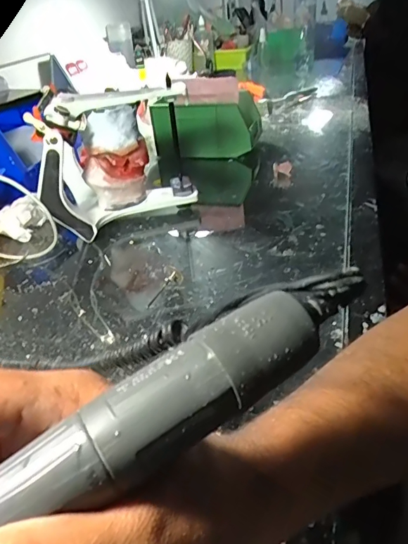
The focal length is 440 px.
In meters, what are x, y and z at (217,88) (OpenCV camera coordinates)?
(0.021, -0.284, 0.675)

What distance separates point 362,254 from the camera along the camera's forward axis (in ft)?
1.43

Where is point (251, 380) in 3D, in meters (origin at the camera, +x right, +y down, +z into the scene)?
(0.014, 0.031, 0.126)

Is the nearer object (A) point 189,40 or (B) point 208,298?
(B) point 208,298

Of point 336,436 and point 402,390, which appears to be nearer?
point 336,436

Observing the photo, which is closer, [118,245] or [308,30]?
[118,245]

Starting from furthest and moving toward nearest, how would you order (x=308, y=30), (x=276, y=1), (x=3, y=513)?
(x=276, y=1), (x=308, y=30), (x=3, y=513)

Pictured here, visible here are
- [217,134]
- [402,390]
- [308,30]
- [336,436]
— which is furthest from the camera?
[308,30]

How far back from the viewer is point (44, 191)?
449 millimetres

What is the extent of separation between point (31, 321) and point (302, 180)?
416 mm

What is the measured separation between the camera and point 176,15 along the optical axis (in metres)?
1.42

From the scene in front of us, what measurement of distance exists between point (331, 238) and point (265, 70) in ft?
4.07

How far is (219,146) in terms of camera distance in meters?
0.72

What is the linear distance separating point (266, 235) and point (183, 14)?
1216mm

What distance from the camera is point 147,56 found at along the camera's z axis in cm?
131.2

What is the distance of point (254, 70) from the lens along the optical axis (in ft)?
4.98

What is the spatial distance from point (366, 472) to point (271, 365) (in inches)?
4.43

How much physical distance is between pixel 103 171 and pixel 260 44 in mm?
1298

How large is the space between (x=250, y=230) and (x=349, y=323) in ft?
0.61

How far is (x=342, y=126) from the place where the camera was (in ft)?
2.71

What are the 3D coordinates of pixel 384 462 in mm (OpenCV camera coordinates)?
(86, 91, 209)

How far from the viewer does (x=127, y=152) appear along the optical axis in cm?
49.4

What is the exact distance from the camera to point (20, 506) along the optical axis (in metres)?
0.10
